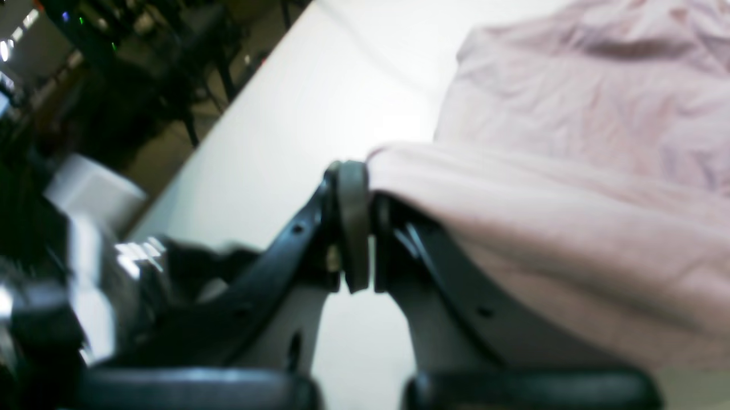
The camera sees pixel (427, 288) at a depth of 0.072 m.
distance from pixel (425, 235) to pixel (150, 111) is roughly 0.769 m
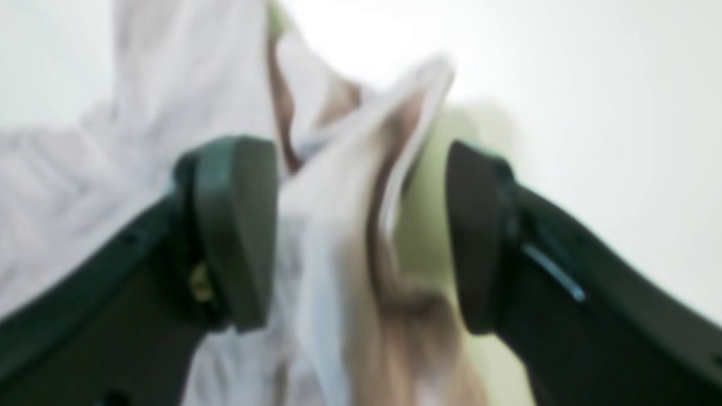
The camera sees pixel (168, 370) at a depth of 0.080 m.
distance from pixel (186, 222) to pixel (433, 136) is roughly 0.126 m
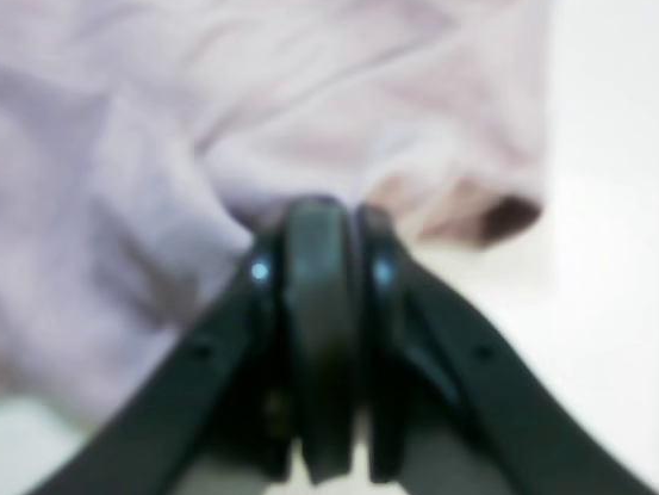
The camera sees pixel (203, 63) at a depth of 0.268 m.
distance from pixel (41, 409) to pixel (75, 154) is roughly 0.090 m
